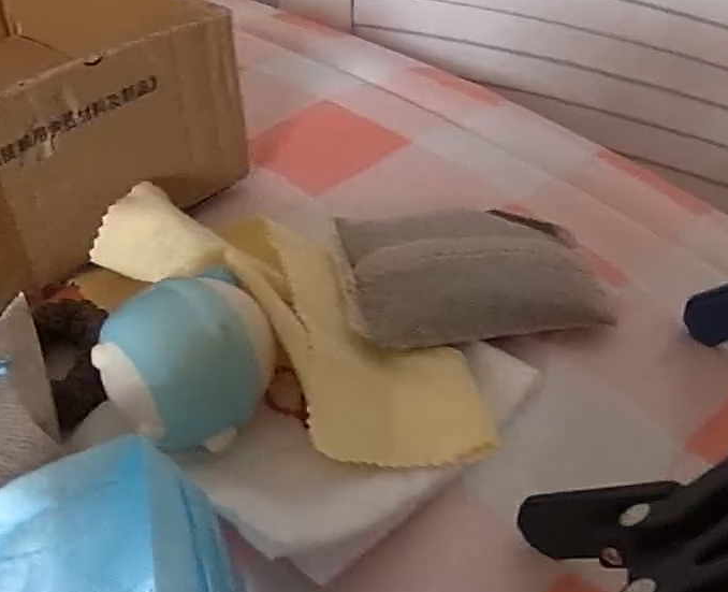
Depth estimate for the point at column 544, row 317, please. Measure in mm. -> That's 246 mm.
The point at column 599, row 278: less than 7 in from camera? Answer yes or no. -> No.
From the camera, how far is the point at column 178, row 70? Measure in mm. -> Depth: 262 mm.
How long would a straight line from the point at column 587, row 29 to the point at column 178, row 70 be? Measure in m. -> About 0.263 m.
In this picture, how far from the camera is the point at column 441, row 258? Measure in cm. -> 25.1 cm.
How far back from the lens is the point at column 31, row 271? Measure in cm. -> 25.8 cm.
